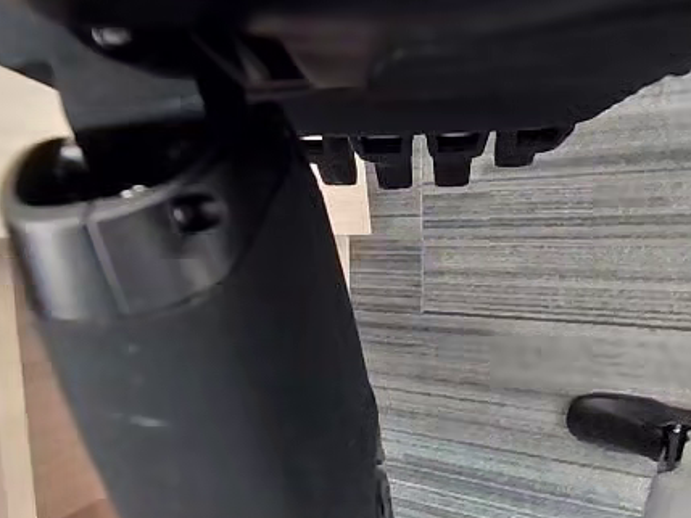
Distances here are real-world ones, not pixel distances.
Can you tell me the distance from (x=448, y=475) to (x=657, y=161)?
50.1 centimetres

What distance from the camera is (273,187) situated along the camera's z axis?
0.062 m

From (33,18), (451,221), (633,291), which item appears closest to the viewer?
(33,18)

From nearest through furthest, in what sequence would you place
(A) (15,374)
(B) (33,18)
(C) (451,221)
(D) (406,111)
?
(B) (33,18) < (D) (406,111) < (A) (15,374) < (C) (451,221)

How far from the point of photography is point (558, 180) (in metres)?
0.580

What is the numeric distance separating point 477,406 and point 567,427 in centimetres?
11.9

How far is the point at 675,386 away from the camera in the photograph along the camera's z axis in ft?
1.736

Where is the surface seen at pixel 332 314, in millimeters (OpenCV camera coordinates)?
(-2, 8, 74)

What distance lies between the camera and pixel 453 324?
0.665 metres

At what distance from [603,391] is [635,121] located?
327 mm

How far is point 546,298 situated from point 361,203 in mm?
271

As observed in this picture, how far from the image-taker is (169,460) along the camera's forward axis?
6.4 cm

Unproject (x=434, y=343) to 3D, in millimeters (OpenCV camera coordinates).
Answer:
(127, 121, 682)

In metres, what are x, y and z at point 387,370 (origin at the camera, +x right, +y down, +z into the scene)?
(0.064, 0.168, 0.725)

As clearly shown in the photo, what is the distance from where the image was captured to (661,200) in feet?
1.720

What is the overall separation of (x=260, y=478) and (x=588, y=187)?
59.4 cm

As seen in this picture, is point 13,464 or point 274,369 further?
point 13,464

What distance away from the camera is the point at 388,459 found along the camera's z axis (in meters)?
0.735

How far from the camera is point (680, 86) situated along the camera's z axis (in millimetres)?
507

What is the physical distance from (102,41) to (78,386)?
39 mm

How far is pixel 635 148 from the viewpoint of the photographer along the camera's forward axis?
534mm

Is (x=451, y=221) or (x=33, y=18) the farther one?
(x=451, y=221)

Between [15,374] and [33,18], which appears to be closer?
[33,18]
